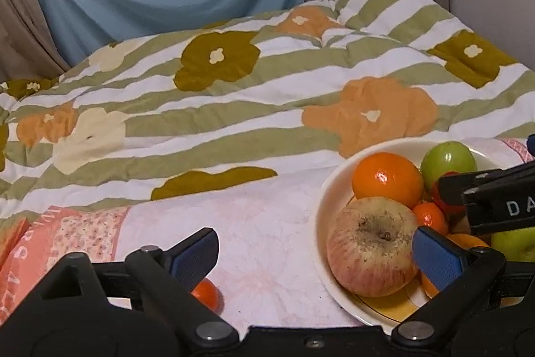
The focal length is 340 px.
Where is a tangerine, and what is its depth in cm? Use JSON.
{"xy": [391, 176], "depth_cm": 27.3}
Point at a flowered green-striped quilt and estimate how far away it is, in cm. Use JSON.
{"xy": [235, 101], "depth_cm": 77.5}
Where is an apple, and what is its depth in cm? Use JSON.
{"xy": [370, 238], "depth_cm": 21.7}
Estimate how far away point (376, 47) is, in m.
0.822
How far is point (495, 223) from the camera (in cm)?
12.7
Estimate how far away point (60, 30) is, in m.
1.152
